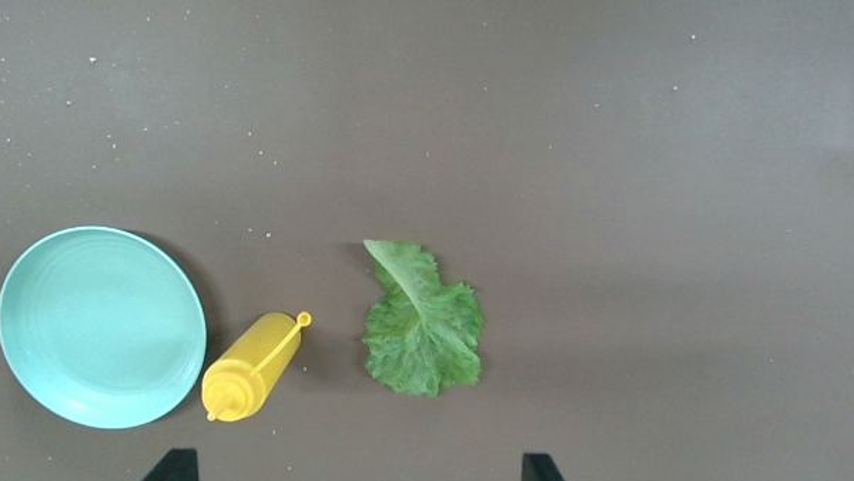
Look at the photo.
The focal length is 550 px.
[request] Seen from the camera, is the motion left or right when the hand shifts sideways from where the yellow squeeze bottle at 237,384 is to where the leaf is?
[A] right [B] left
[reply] A
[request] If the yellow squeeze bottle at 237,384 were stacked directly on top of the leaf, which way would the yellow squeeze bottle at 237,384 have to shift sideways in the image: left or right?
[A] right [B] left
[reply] A
